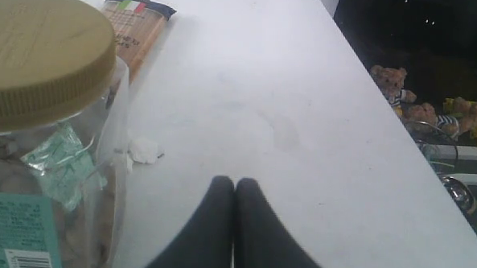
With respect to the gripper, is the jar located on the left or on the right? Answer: From what I can see, left.
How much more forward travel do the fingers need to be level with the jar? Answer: Estimated 4.4 cm.
